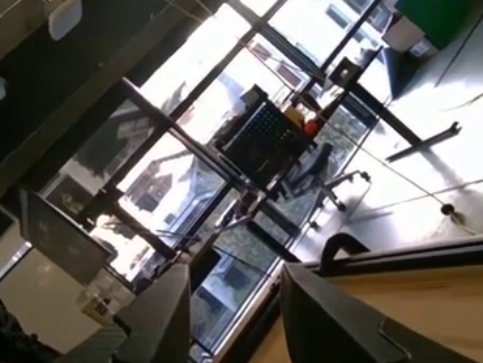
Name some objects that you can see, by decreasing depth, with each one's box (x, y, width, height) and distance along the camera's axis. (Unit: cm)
1. black office chair: [281, 142, 90, 70], 374.5 cm
2. black mesh crate: [221, 99, 90, 89], 253.8 cm
3. black monitor: [21, 189, 90, 96], 133.2 cm

